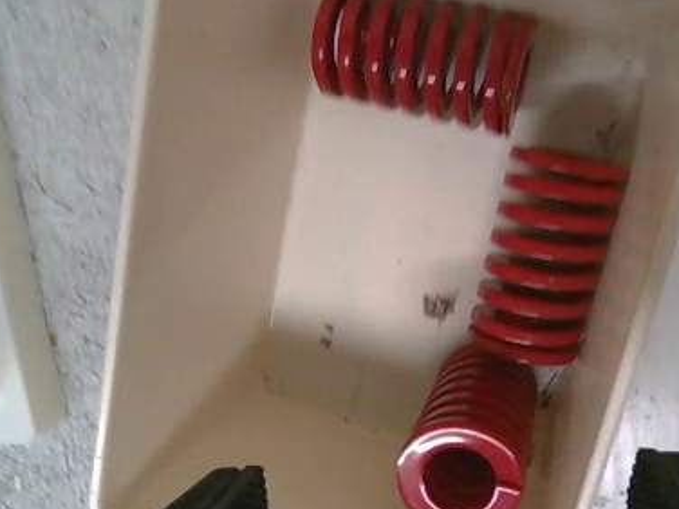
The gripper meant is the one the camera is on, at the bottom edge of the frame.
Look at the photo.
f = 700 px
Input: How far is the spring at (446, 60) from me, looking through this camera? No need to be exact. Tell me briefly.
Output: 7 inches from the camera.
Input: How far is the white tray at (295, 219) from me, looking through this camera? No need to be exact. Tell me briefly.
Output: 8 inches from the camera.
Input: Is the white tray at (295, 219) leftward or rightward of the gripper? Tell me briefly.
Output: Pretty sure it's left.
